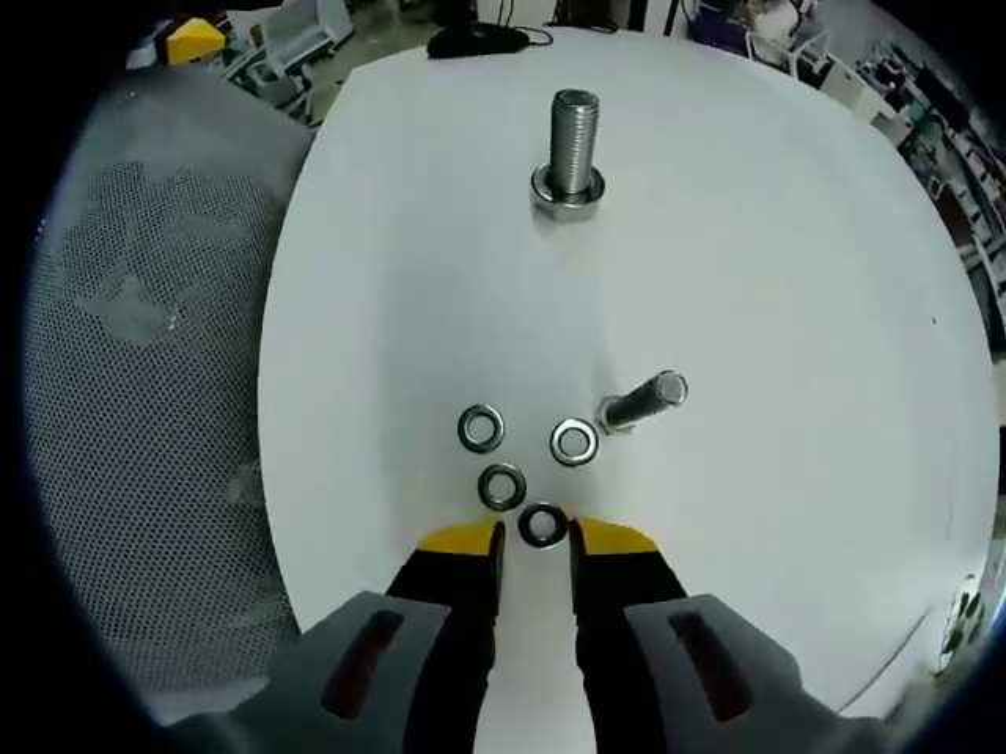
The washer at <500, 470> measures 1.8 centimeters across.
The camera sees the washer at <500, 470> at a depth of 12.5 centimeters.
